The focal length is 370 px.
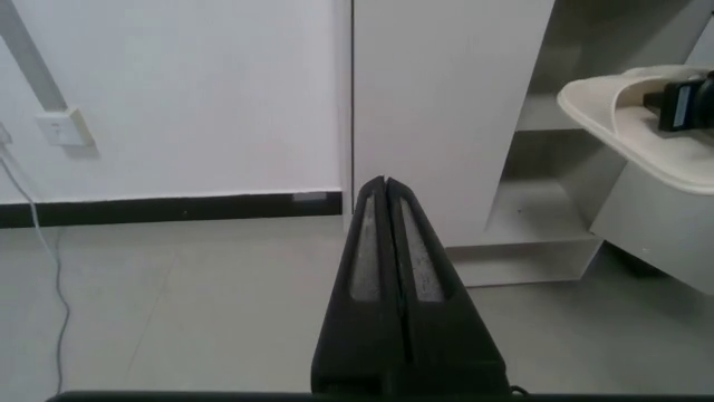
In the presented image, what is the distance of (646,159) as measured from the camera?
0.30 m

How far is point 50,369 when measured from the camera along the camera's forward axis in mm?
566

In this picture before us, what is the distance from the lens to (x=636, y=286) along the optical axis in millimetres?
713

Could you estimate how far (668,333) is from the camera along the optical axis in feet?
2.12

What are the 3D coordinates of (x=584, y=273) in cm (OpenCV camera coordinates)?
(46.3, 14.1, 73.1)

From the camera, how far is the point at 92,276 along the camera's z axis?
0.69m

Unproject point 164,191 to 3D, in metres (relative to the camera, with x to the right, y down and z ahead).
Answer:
(-0.391, -0.025, 0.745)

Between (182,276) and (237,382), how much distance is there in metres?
0.24

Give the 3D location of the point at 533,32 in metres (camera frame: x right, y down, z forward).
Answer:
(0.199, -0.190, 0.402)

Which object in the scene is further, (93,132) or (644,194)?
(93,132)

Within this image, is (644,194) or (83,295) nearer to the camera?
(644,194)

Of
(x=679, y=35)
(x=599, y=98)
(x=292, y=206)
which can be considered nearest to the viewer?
(x=599, y=98)

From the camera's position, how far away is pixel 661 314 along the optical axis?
26.48 inches

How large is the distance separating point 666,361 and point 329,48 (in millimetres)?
780

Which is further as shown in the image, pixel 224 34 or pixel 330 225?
pixel 330 225

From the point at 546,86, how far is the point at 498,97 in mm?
282

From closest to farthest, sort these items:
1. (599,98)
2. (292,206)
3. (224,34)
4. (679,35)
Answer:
1. (599,98)
2. (679,35)
3. (224,34)
4. (292,206)

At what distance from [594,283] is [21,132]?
43.89 inches

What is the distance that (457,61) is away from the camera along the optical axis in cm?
41.4

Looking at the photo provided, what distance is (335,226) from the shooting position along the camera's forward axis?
786 mm

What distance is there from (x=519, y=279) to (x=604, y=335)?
16.5 centimetres

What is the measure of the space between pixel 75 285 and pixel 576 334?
0.92 metres

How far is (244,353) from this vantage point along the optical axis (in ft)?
1.94
